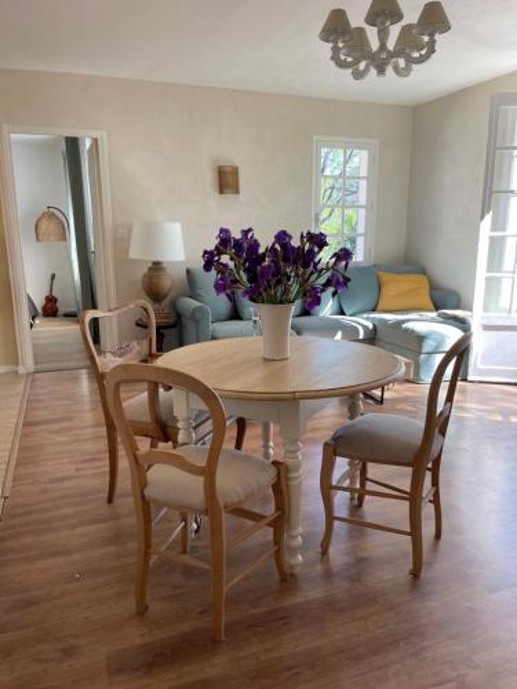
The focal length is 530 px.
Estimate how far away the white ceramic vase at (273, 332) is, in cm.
214.3
